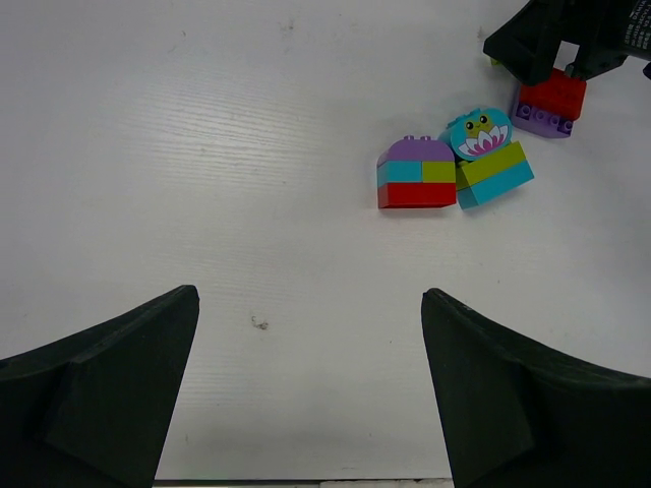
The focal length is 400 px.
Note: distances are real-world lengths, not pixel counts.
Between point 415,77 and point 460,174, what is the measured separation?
105 mm

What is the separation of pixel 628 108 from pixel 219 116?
1.374 ft

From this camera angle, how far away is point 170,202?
1.121 feet

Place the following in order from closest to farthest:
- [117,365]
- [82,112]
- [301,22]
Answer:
[117,365]
[82,112]
[301,22]

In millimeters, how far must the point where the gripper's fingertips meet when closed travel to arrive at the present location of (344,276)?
216

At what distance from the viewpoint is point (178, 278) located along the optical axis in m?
0.342

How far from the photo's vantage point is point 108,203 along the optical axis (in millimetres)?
334

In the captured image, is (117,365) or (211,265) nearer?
(117,365)

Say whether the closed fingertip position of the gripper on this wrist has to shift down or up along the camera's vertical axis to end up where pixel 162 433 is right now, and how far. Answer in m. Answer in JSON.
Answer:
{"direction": "down", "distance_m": 0.038}

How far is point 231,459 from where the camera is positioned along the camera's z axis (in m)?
0.345

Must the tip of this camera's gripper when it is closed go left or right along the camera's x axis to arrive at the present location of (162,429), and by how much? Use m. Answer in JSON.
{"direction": "left", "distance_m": 0.042}

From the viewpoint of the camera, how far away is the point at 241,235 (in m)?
0.350

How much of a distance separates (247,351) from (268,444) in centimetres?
8.6

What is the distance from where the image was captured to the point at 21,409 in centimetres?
6.3

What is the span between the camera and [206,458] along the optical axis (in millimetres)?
342

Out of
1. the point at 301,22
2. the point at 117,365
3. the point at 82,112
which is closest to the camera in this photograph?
the point at 117,365

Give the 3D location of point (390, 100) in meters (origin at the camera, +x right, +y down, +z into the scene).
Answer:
(0.065, -0.142, 0.374)

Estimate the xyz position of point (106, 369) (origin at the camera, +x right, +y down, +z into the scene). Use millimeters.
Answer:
(-48, 26, 87)

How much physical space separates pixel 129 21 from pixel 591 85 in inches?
17.78

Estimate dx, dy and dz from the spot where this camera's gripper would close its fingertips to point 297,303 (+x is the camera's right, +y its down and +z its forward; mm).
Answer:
(-16, 31, 207)

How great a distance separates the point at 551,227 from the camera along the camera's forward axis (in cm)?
39.7

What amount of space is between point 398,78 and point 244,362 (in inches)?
11.72

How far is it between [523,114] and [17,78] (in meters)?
0.446

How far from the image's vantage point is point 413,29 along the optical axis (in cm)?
37.8

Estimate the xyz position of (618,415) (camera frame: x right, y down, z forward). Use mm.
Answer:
(38, 21, 50)

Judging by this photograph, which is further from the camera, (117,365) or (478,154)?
(478,154)
